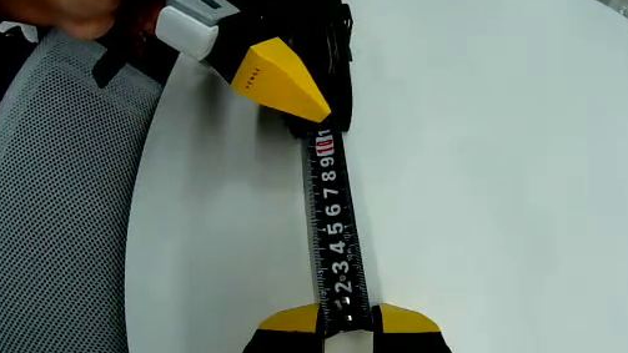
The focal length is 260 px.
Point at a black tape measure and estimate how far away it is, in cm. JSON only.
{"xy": [340, 277], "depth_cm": 11.0}
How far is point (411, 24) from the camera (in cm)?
22.4
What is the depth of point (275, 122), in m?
0.182
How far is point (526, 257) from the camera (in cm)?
12.9
